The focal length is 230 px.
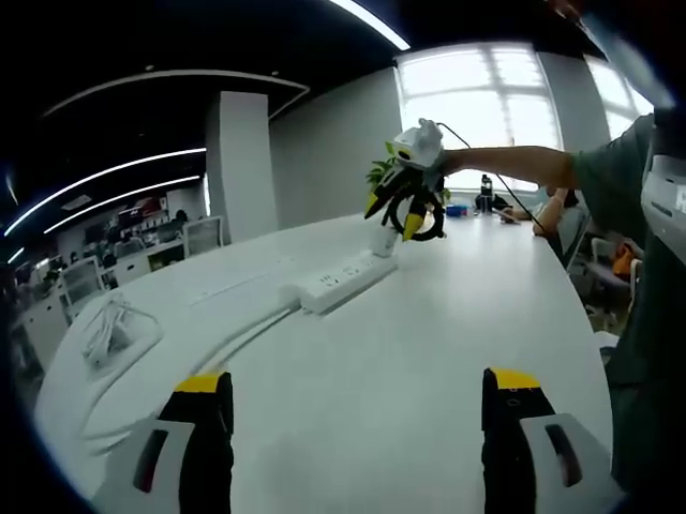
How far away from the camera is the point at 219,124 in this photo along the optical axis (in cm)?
210.1

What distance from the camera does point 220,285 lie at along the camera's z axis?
393 mm

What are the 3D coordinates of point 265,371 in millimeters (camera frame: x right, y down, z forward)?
(-80, 94, 182)

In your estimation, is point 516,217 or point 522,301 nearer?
point 522,301

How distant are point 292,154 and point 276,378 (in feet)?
11.617

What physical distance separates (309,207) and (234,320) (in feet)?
10.193

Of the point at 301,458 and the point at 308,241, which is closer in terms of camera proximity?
the point at 301,458

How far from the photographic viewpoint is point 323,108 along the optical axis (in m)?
2.555

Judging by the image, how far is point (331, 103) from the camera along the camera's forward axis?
246.0cm

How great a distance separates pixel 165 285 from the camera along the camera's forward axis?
0.413m

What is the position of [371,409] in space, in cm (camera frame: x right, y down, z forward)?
(1.4, 10.1, 14.0)

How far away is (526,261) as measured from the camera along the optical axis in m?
0.380

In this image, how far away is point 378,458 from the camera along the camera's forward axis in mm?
101

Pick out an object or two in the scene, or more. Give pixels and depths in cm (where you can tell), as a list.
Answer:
- white power strip (338,281): 31.2 cm
- black cable coil (440,222)
- green plant (377,171)
- white desk (407,353): 19.5 cm

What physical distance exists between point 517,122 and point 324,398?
2.580m

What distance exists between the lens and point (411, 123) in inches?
83.23

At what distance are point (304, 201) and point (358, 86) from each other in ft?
6.026

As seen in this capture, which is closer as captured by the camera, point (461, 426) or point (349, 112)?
point (461, 426)
